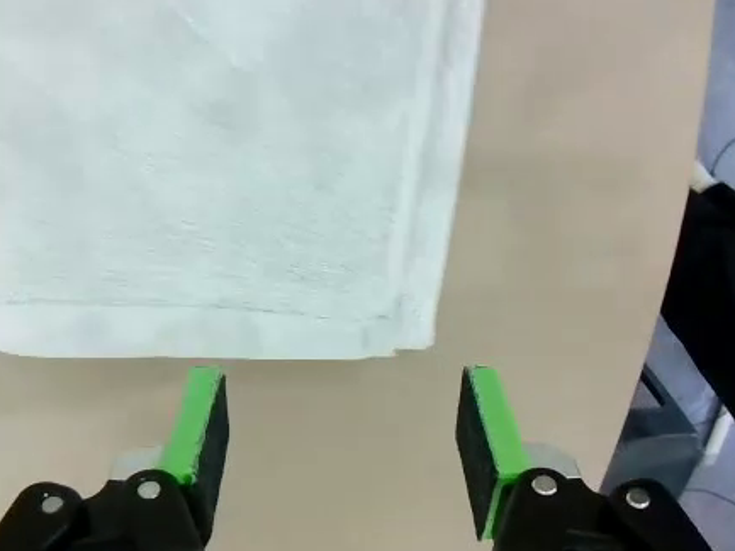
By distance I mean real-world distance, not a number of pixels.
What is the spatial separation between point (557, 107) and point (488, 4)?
50 mm

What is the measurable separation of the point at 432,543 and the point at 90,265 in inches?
8.67

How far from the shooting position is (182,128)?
0.671 ft

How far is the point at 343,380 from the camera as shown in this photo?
25.6cm

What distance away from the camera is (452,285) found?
25.1cm

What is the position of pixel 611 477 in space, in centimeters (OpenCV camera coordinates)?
(42.7, 35.1, 97.7)

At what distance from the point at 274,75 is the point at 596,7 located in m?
0.132

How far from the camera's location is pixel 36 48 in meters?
0.182

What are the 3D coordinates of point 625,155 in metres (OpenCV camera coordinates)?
(0.112, -0.050, 0.247)

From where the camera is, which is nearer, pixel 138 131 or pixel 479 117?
pixel 138 131

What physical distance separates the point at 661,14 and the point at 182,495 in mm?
252

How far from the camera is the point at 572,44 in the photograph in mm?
224

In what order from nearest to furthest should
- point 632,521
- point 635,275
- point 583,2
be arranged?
point 632,521 < point 583,2 < point 635,275

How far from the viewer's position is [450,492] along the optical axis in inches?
11.57

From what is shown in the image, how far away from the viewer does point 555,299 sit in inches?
10.43

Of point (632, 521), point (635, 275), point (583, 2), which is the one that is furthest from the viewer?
point (635, 275)

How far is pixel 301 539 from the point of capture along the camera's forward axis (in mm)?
286

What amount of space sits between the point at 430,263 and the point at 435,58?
3.14 inches

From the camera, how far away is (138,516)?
0.093 m

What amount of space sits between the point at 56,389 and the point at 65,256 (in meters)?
0.060

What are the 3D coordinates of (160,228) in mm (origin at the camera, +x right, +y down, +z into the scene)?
(-75, -17, 216)

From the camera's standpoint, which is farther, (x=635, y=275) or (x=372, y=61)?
(x=635, y=275)

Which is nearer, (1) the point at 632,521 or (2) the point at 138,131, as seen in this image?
(1) the point at 632,521
